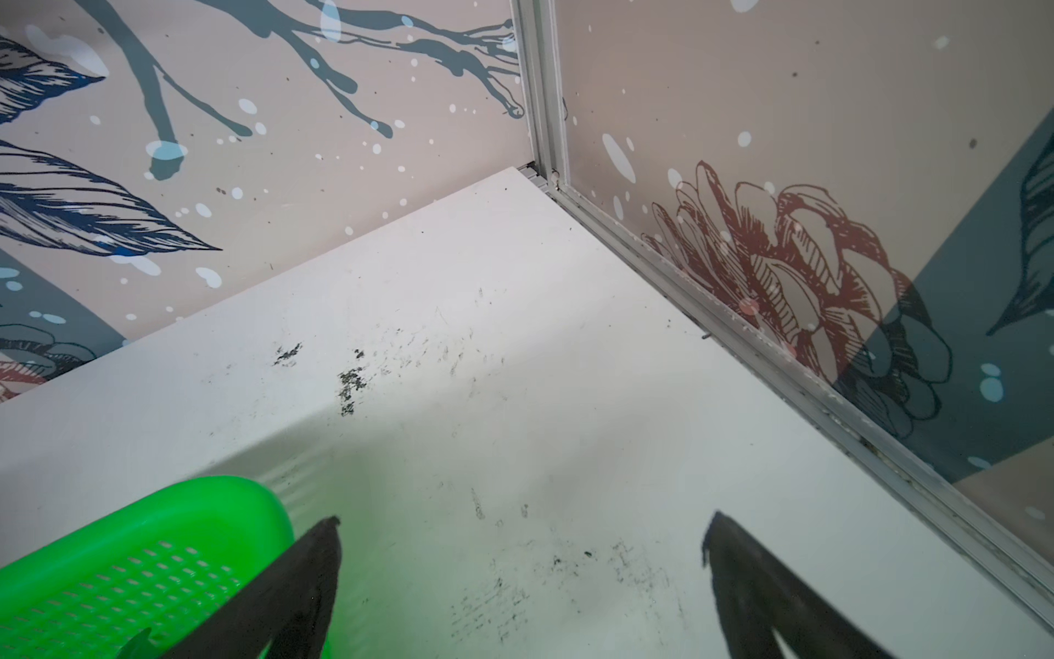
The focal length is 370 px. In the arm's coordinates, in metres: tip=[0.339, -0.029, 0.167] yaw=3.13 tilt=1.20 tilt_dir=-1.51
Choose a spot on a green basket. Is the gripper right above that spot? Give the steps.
Green basket: at (151, 566)
Going straight down, the gripper lands at: (574, 612)
Gap right in the picture ≈ -0.209 m
Gap up in the picture ≈ 0.017 m
Picture right, in the arm's axes = (cos(yaw), sin(yaw)) = (cos(3.13), sin(3.13)) = (-1.000, 0.012)
Picture up, in the arm's axes = (-sin(yaw), cos(yaw)) = (-0.012, -1.000)
Move = gap right × picture right + gap up × picture up = -0.209 × (-1.000, 0.012) + 0.017 × (-0.012, -1.000) = (0.209, -0.020) m
Target = tip + move = (0.339, -0.029) + (0.209, -0.020) = (0.548, -0.049) m
Distance to move = √(0.209² + (-0.020)²) = 0.210 m
Lined up (within 0.02 m)? 0.210 ≥ 0.02, so no
